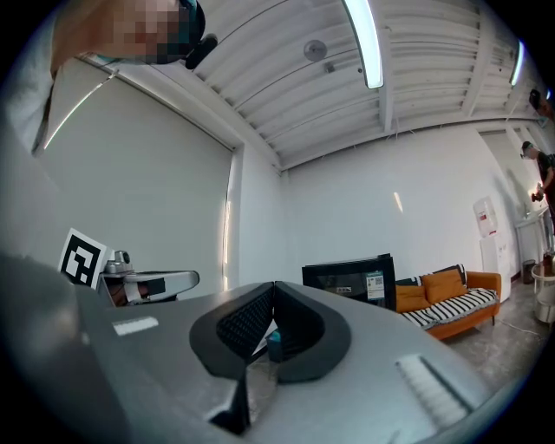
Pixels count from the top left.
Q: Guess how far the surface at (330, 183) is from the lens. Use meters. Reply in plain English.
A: Approximately 1.93 meters.
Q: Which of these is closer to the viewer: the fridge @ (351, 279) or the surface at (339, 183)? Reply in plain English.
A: The fridge @ (351, 279), by the look of it.
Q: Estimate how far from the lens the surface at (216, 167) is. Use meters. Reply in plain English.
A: The camera is 1.42 meters from the surface at (216, 167).
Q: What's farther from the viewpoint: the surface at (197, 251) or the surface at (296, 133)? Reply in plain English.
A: It would be the surface at (296, 133).
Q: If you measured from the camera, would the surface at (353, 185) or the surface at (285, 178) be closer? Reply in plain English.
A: The surface at (353, 185) is closest.
